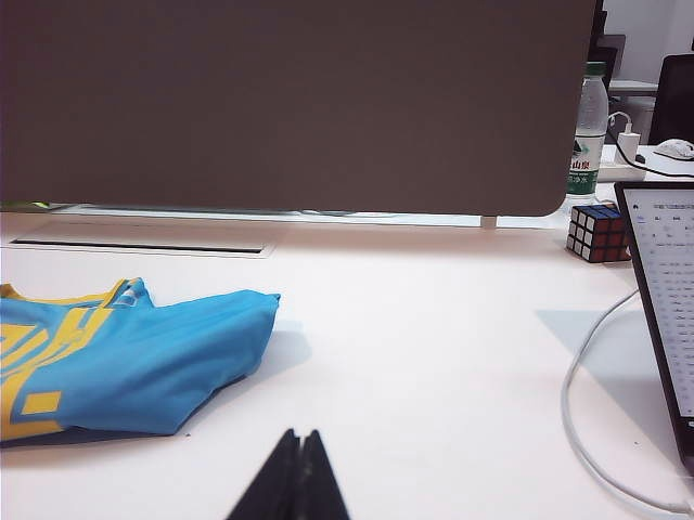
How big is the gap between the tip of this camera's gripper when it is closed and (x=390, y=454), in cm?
26.5

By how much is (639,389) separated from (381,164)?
428 mm

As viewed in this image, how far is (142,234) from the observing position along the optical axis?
749 mm

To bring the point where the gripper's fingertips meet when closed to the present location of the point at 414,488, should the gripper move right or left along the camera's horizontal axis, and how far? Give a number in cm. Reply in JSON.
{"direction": "right", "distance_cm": 4.8}

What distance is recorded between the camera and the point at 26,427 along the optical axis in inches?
13.04

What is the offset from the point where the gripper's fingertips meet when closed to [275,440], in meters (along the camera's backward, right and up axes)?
(-0.255, -0.046, -0.092)

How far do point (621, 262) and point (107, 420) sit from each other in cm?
61.8

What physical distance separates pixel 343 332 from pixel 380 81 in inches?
13.84

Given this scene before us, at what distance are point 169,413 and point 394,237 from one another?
454 mm

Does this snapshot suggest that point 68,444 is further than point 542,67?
No

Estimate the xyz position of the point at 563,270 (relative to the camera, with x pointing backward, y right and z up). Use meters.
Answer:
(-0.630, 0.268, -0.015)

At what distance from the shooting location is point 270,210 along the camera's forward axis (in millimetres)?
757

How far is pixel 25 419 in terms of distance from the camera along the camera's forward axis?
0.331 meters

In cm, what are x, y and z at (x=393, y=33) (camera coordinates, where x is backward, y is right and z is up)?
(-62.6, 5.0, 28.6)

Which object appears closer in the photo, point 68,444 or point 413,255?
point 68,444

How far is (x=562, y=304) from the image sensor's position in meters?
0.545

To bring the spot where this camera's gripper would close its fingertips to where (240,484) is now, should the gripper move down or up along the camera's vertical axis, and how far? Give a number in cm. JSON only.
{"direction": "down", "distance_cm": 10.6}

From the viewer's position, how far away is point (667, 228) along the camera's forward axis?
1.254 ft

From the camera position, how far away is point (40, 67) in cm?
69.5

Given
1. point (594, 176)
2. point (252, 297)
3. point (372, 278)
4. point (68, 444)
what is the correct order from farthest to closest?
point (594, 176) → point (372, 278) → point (252, 297) → point (68, 444)

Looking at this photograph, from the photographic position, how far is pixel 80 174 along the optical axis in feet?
2.517

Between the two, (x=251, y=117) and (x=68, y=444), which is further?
(x=251, y=117)

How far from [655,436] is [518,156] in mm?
419

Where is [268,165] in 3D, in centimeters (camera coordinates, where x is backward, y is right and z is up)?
(-72.2, -12.4, 13.7)

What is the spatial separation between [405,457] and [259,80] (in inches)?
20.76

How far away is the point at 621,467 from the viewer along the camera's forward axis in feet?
1.083

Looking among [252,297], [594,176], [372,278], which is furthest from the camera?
[594,176]
